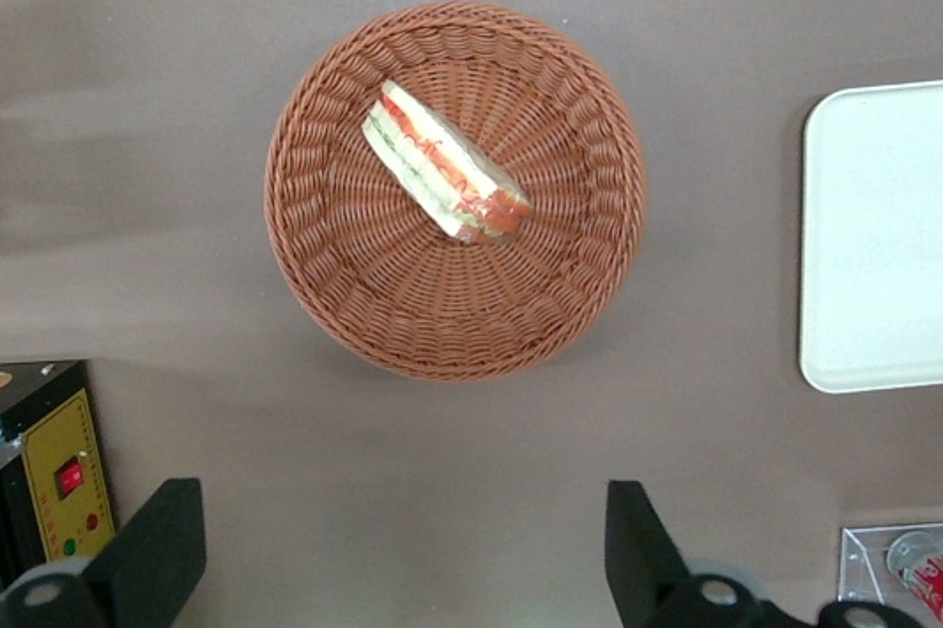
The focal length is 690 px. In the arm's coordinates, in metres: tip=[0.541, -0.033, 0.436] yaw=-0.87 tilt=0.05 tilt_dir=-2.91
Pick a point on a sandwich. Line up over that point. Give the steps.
Sandwich: pixel (443, 167)
Where the gripper would land: (454, 227)
Error right in the picture ~ -0.004 m
Error up in the picture ~ 0.057 m
Picture right, in the arm's axes = (cos(yaw), sin(yaw)) = (cos(-0.87), sin(-0.87)) = (0.645, -0.764)
Picture up, in the arm's axes = (-sin(yaw), cos(yaw)) = (0.764, 0.645)
Move = error right * picture right + error up * picture up = -0.004 * (0.645, -0.764) + 0.057 * (0.764, 0.645) = (0.041, 0.040) m
Target = tip + move = (0.541, -0.033) + (0.041, 0.040) = (0.582, 0.007) m
Distance to move = sqrt(0.041**2 + 0.040**2) = 0.057 m
Lined up to begin with (within 0.02 m)? 0.057 >= 0.02, so no
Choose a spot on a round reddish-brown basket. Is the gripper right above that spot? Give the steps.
Round reddish-brown basket: pixel (331, 278)
Where the gripper would land: (454, 227)
Error right in the picture ~ -0.101 m
Error up in the picture ~ -0.038 m
Picture right, in the arm's axes = (cos(yaw), sin(yaw)) = (cos(-0.87), sin(-0.87)) = (0.645, -0.764)
Picture up, in the arm's axes = (-sin(yaw), cos(yaw)) = (0.764, 0.645)
Move = error right * picture right + error up * picture up = -0.101 * (0.645, -0.764) + (-0.038) * (0.764, 0.645) = (-0.094, 0.053) m
Target = tip + move = (0.541, -0.033) + (-0.094, 0.053) = (0.447, 0.020) m
Distance to move = sqrt((-0.094)**2 + 0.053**2) = 0.108 m
Lined up (within 0.02 m)? 0.108 >= 0.02, so no
